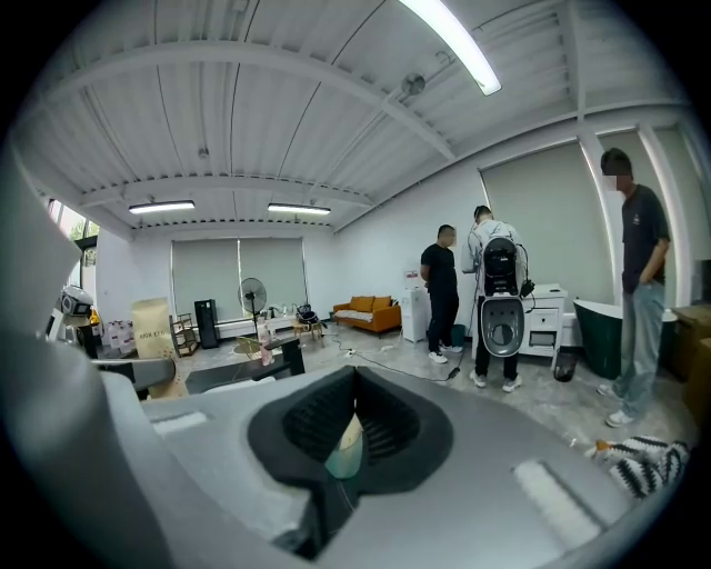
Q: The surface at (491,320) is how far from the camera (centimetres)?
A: 108.6 cm or so.
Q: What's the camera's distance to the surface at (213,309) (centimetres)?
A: The depth is 315.6 cm.
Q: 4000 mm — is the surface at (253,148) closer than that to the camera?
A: Yes.
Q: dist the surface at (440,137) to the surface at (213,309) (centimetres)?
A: It comes to 533.7 cm.
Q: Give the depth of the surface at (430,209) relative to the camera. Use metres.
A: Around 2.722 m.
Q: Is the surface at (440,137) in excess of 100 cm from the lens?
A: Yes.
